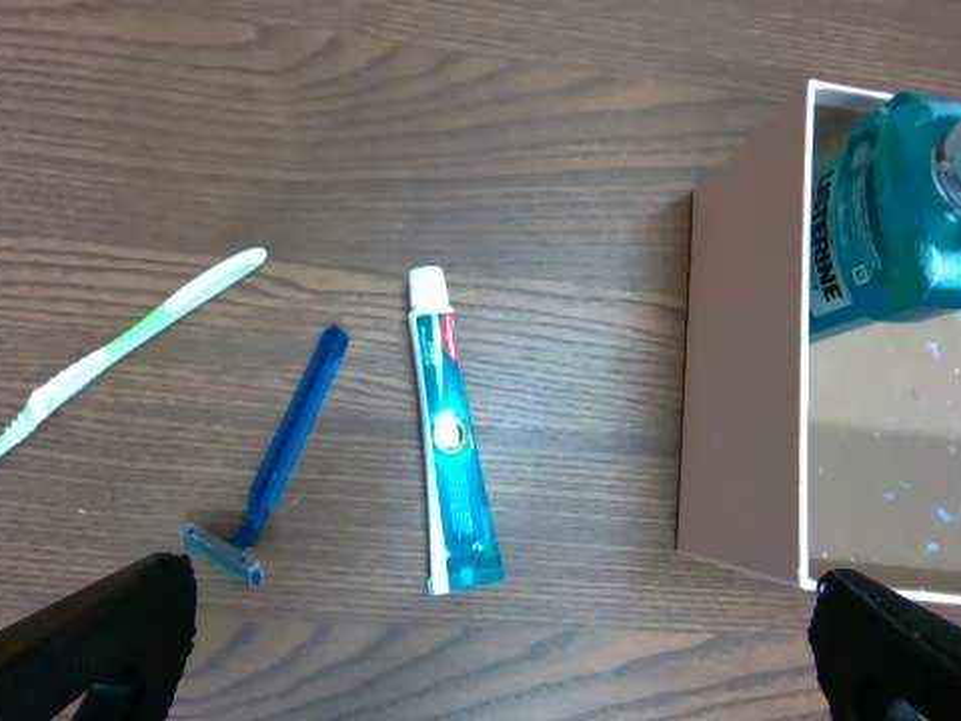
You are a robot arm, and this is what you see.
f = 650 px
Would a person facing the camera need to reach to their right to get the teal mouthwash bottle seen at column 941, row 171?
No
Relative to the toothpaste tube seen at column 465, row 559, does the teal mouthwash bottle seen at column 941, row 171 belong to the background or the foreground of the shot?
The foreground
To come at the teal mouthwash bottle seen at column 941, row 171 from its side facing away from the gripper, should you approach it from its right or left, in the camera's view?
Right
